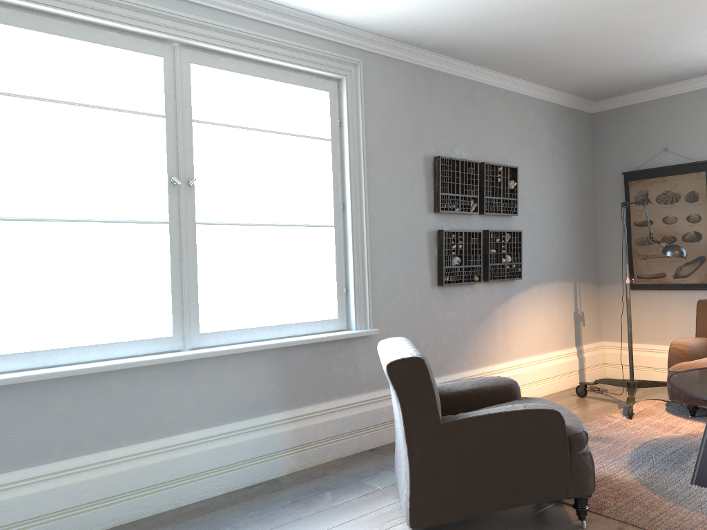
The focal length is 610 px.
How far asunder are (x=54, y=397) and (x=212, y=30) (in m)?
2.06

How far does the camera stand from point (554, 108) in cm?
571

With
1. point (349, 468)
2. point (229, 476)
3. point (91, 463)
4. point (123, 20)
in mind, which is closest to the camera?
point (91, 463)

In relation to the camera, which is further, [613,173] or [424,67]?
[613,173]

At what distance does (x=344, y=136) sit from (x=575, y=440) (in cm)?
234

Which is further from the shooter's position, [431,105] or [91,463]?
[431,105]

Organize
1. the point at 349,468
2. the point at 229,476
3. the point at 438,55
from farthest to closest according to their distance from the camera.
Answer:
the point at 438,55 > the point at 349,468 > the point at 229,476

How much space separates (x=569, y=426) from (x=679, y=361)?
7.48 feet

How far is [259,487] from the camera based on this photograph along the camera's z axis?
3.35 metres

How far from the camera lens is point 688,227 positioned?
547 cm

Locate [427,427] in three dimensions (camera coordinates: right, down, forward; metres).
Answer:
(0.31, 0.71, 2.62)

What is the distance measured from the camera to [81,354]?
9.52 feet

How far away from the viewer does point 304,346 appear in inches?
146

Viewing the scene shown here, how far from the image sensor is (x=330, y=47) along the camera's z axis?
12.9 ft

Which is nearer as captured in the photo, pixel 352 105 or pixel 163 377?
pixel 163 377

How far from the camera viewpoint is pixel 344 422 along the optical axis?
3.85m

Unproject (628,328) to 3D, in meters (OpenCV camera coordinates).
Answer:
(2.18, 0.53, 4.85)

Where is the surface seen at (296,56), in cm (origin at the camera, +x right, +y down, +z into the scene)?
(-35, -125, 373)

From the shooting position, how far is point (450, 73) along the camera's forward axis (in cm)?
471

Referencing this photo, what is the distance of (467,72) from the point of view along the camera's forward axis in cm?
481

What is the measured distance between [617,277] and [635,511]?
3.59m

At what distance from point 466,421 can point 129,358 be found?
5.44 ft

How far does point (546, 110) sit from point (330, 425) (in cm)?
358
